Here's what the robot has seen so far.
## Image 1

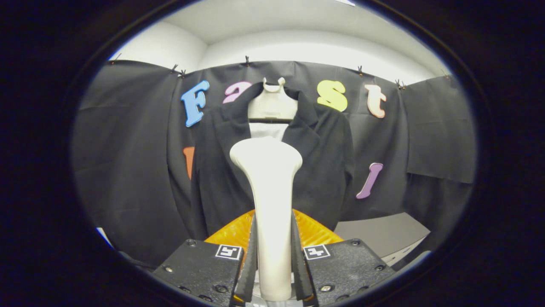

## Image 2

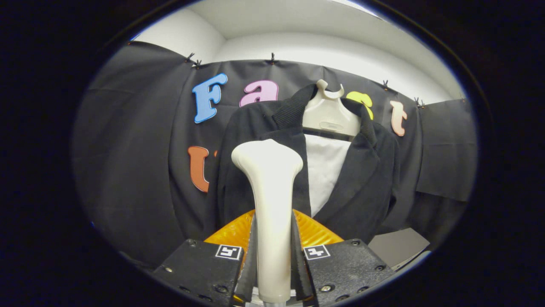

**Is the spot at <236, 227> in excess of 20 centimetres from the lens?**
No

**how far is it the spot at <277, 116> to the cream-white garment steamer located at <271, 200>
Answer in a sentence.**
The vector from the spot at <277, 116> to the cream-white garment steamer located at <271, 200> has a length of 16.1 centimetres.

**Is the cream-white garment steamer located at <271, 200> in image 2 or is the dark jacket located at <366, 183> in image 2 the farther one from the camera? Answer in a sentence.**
Seen from the camera, of the cream-white garment steamer located at <271, 200> in image 2 and the dark jacket located at <366, 183> in image 2 the further one is the dark jacket.

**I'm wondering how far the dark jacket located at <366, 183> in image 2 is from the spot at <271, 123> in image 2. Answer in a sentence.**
A string stretched from the spot at <271, 123> in image 2 to the dark jacket located at <366, 183> in image 2 would measure 21.5 centimetres.

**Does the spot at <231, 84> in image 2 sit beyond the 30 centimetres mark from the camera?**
Yes

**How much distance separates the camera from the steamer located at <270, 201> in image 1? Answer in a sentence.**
The steamer located at <270, 201> in image 1 has a depth from the camera of 12.3 centimetres.

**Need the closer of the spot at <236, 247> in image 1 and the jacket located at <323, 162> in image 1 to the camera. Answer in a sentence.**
Depth-wise, of the spot at <236, 247> in image 1 and the jacket located at <323, 162> in image 1, the nearer is the spot at <236, 247> in image 1.

